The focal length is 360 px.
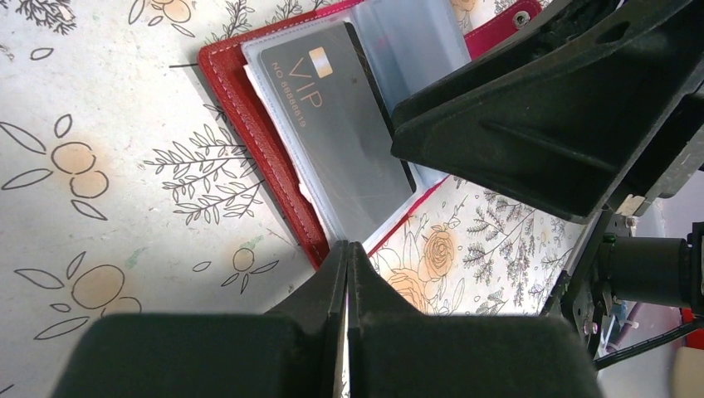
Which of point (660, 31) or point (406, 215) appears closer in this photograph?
point (660, 31)

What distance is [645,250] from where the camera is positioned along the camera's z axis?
0.320 meters

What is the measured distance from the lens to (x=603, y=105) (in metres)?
0.123

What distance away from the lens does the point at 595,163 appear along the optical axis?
126 millimetres

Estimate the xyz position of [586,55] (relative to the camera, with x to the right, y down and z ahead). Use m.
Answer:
(0.072, -0.046, 0.110)

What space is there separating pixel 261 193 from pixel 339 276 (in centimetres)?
5.1

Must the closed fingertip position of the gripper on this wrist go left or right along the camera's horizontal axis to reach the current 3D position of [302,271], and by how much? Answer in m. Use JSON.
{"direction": "left", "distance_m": 0.018}

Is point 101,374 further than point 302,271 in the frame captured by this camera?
No

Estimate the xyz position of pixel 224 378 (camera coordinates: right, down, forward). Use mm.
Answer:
(-11, 15, 29)

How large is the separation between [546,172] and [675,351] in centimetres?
67.5

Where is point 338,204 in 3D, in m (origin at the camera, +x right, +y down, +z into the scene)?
(-0.006, 0.001, 0.147)

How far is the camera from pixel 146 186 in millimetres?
109

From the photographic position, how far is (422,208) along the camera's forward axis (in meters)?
0.194

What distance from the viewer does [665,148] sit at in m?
0.128

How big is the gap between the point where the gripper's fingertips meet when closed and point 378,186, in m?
0.032

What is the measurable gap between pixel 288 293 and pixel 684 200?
684 mm

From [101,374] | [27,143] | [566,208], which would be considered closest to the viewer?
[101,374]

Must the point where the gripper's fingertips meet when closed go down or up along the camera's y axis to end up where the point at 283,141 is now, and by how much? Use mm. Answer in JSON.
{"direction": "up", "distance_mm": 41}

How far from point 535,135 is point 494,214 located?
0.390 feet

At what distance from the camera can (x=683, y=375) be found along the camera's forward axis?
1.788 ft

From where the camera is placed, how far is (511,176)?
144 millimetres

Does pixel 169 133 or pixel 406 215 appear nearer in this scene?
pixel 169 133

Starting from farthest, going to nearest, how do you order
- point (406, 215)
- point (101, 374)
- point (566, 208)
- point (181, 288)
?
point (406, 215)
point (566, 208)
point (181, 288)
point (101, 374)

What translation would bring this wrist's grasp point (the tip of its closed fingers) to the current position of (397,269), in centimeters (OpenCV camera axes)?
(2.4, 1.5, 2.9)

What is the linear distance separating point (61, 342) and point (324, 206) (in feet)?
0.294

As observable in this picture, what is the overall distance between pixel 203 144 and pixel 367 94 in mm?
75

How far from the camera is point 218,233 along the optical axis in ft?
0.403
